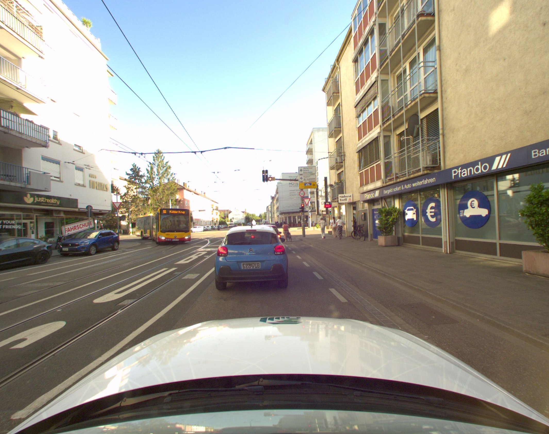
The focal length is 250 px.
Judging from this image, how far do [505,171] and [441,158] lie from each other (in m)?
2.47

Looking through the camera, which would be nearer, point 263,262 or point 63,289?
point 263,262

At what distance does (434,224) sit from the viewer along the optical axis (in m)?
9.73

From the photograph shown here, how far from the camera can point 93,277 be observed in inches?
308

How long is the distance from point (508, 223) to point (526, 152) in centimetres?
208

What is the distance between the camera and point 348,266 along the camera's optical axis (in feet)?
27.2

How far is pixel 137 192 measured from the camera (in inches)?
2422

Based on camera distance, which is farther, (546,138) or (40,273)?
(40,273)

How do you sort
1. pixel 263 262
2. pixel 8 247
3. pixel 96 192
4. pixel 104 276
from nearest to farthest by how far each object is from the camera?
pixel 263 262, pixel 104 276, pixel 8 247, pixel 96 192

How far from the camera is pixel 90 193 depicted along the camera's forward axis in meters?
22.0

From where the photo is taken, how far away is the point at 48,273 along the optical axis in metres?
9.31

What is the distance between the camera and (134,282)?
683cm

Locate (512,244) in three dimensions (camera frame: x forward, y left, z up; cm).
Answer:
(664, -640, -73)

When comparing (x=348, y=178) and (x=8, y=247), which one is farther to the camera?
(x=348, y=178)

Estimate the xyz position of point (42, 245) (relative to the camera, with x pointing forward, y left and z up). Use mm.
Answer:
(12826, 11782, -1434)

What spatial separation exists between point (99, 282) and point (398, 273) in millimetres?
8240

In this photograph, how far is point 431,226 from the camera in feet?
32.3

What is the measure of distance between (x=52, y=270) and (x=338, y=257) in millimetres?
11434

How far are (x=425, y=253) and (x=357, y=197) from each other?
8.58 metres

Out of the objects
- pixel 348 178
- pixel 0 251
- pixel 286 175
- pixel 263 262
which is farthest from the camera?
pixel 286 175

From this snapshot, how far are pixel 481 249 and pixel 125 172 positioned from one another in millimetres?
67355

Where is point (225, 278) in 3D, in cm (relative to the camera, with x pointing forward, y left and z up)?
(550, 108, -133)

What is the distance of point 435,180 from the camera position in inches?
344
